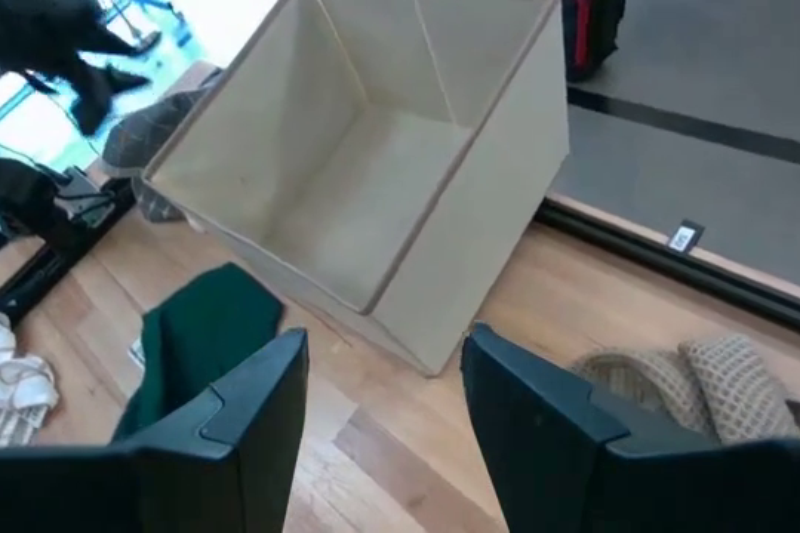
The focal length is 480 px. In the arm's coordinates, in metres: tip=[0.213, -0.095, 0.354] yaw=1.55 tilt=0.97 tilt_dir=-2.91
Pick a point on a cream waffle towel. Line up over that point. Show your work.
Cream waffle towel: at (707, 384)
Where the gripper would land: (506, 508)
Offset right in the picture: about 0.161 m
Offset up in the picture: about 0.074 m
Picture right, in the arm's axes = (cos(yaw), sin(yaw)) = (cos(1.55), sin(1.55)) = (0.021, 1.000)
Picture up, in the arm's axes = (-sin(yaw), cos(yaw)) = (-1.000, 0.021)
Move = offset right * picture right + offset up * picture up = 0.161 * (0.021, 1.000) + 0.074 * (-1.000, 0.021) = (-0.071, 0.163) m
New position = tip + move = (0.213, -0.095) + (-0.071, 0.163) = (0.142, 0.068) m
Distance to move = sqrt((-0.071)^2 + 0.163^2) = 0.178 m
Lined up to begin with (within 0.02 m)? 0.178 >= 0.02, so no
